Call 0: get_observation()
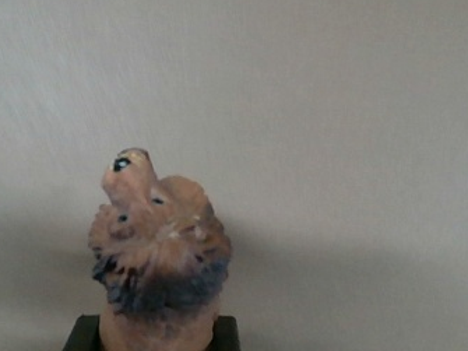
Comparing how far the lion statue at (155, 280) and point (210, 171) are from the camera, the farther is point (210, 171).
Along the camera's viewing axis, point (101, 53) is 8.0 inches out.
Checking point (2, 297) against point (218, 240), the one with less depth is point (218, 240).
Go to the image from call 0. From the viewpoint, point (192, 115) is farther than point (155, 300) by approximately 3.7 inches.
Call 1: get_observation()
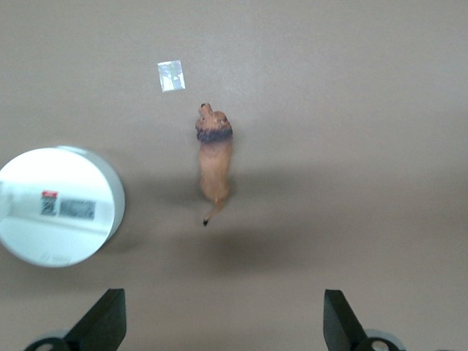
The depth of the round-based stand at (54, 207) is 13.4 inches.
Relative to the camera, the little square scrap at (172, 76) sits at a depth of 13.8 inches.
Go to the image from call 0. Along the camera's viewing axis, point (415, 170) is 9.2 inches out.
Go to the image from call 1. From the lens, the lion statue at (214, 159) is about 12.3 inches away.
